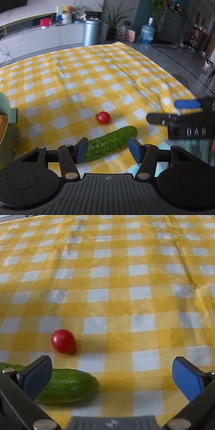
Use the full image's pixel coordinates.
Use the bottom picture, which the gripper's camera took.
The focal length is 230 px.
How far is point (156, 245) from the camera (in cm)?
41.9
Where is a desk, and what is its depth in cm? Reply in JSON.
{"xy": [147, 270], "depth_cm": 36.7}
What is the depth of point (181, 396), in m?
0.22
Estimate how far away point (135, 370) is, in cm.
24.5
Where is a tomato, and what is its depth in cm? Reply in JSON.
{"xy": [63, 341], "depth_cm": 25.9}
